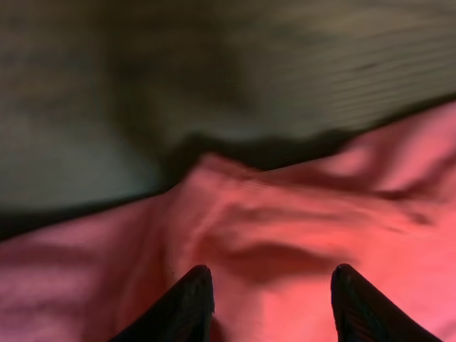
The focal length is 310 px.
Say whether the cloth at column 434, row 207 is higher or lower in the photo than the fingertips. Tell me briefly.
The cloth at column 434, row 207 is higher in the photo.
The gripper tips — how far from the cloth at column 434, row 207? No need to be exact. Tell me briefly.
About 13 cm.
